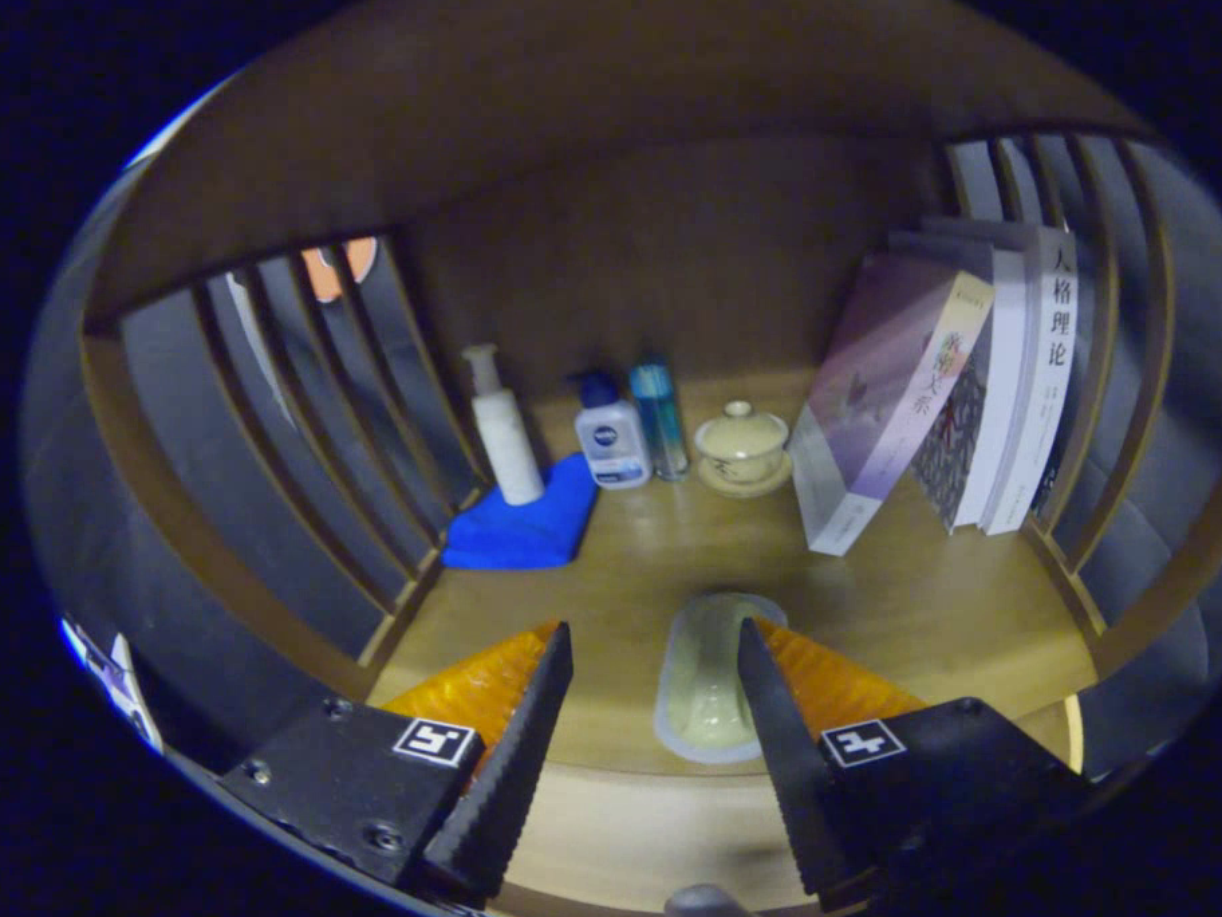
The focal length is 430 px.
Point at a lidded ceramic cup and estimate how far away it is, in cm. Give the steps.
Position in the image: (744, 441)
Edges: (696, 452), (784, 446)
Size in pixels = sqrt((784 - 696)^2 + (452 - 446)^2) = 88 px
Actual size: about 7.7 cm
Distance from the camera = focal length * actual size / size in pixels = 430 * 7.7 / 88 = 37.6 cm
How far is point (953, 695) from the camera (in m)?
0.172
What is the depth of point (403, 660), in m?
0.266
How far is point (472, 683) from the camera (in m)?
0.092
